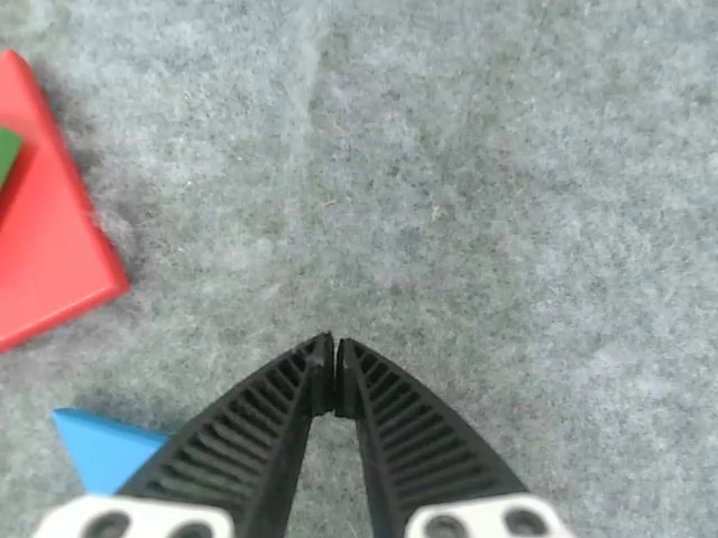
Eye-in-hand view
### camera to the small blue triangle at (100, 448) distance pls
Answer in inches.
4.7 in

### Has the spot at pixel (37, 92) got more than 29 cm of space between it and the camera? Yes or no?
no

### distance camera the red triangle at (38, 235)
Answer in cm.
12.5 cm

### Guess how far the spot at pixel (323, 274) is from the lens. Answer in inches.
5.3 in

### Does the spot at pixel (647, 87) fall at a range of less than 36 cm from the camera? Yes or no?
yes

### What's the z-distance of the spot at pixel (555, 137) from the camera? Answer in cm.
14.3 cm

